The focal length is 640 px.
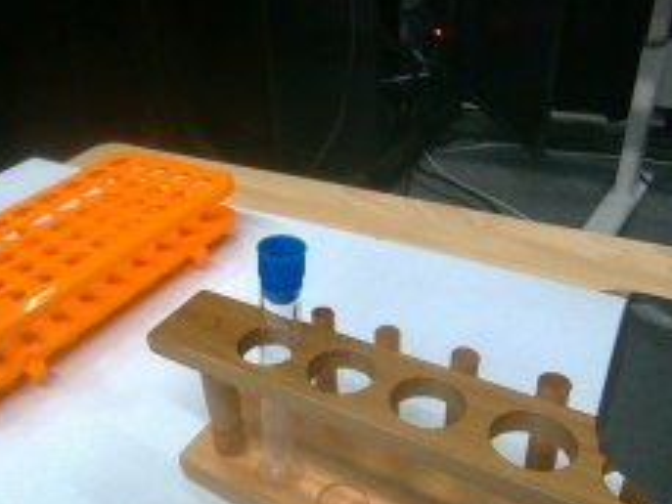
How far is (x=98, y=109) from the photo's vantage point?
5.056 feet

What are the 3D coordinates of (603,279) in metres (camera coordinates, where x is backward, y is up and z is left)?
(-0.431, -0.018, -0.162)

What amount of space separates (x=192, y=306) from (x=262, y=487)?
81mm

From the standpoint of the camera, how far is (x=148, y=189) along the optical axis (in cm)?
43.4

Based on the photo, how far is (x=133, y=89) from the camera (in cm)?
164.4

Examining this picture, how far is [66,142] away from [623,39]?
5.211 feet

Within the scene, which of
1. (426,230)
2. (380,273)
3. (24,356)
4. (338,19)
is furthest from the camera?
(338,19)

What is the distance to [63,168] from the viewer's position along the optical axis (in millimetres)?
594

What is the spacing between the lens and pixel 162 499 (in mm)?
270

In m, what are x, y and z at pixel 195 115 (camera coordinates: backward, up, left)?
(-1.686, 0.367, 0.380)

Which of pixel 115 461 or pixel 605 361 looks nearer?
pixel 115 461

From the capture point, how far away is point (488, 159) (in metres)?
2.014

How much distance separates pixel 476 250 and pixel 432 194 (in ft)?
4.586

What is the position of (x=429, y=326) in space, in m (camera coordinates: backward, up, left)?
(-0.368, -0.042, -0.050)

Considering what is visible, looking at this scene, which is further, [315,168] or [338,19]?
[315,168]

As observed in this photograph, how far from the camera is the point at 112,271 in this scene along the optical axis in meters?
0.363

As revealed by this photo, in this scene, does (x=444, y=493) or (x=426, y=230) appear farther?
(x=426, y=230)

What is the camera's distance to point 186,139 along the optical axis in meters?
1.675

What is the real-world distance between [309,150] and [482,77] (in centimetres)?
64.6

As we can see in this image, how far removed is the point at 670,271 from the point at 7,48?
50.88 inches

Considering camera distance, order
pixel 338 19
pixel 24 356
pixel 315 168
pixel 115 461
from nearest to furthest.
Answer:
pixel 115 461, pixel 24 356, pixel 338 19, pixel 315 168

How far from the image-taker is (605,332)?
358 millimetres

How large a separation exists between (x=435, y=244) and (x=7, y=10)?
3.879ft
